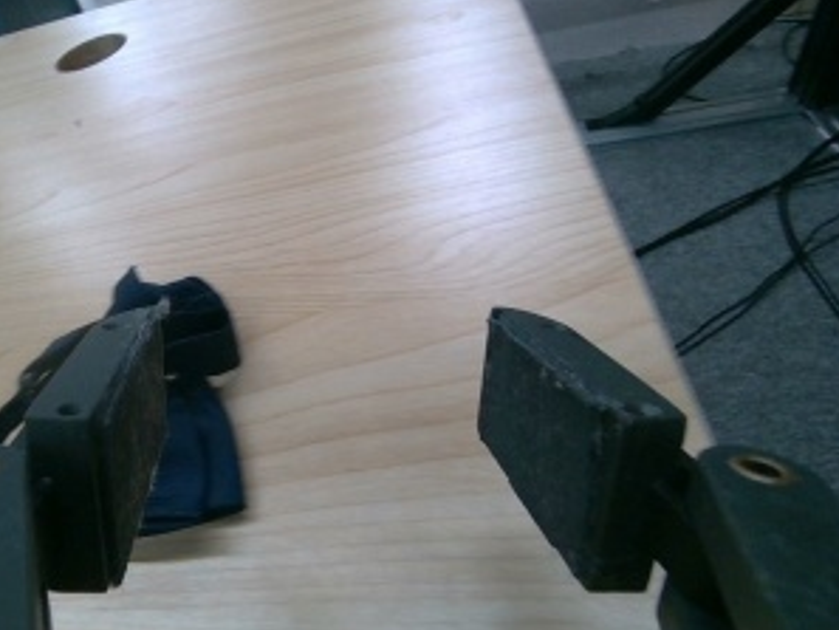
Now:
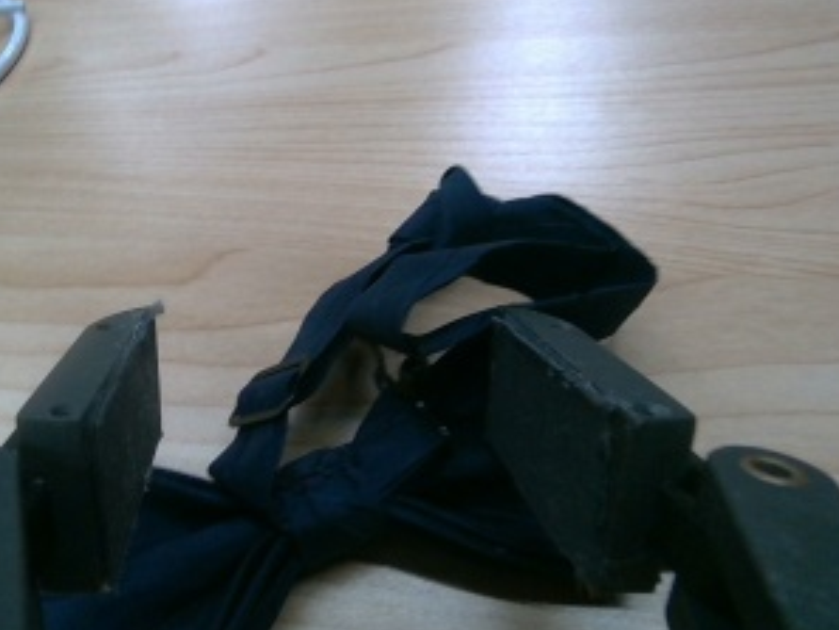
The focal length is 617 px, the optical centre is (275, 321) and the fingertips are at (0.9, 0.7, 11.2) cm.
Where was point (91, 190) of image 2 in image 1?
out of view
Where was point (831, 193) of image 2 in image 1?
[400, 241]
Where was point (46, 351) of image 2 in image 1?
out of view
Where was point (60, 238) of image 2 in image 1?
out of view
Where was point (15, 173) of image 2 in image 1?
out of view
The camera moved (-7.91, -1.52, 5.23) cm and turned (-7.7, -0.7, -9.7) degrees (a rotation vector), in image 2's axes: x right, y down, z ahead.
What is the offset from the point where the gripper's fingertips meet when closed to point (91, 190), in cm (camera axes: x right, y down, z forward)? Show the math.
Match in image 1: out of view, so can't triangulate
Depth by eye ≈ 18.8 cm
Right of the camera = (x − centre x) × depth / focal length = (91 − 275) × 18.8 / 617 = -5.6 cm
Down from the camera = (y − centre y) × depth / focal length = (190 − 321) × 18.8 / 617 = -4.0 cm
From the fingertips = (right, down, depth) − fingertips = (-5.6, -4.0, 18.8) − (0.9, 0.7, 11.2) = (-6.5, -4.7, 7.6) cm
Would closing now pinch that exact spot? no
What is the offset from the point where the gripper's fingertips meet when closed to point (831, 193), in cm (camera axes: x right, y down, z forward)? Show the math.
Match in image 1: (400, 241)
Lens distortion: small
Corrected for the turn = (400, 241) rotated by (7.7, 0.7, 9.7) degrees = (430, 179)
Parallax in x = 430 − 831 = -401 px
Pixels from centre = 430 − 275 = 155 px
Depth = (focal length × move right − pixels from centre × move ahead) / parallax = (617 × (-7.91) − 155 × 5.23) / (-401) = (-4880.47 − 810.65) / (-401) = -5691.12 / (-401) = 14.2 cm
Right of the camera ≈ 13.0 cm
Down from the camera ≈ -3.0 cm
From the fingertips = (right, down, depth) − fingertips = (13.0, -3.0, 14.2) − (0.9, 0.7, 11.2) = (12.1, -3.7, 3.0) cm
Would closing now pinch that exact spot? no
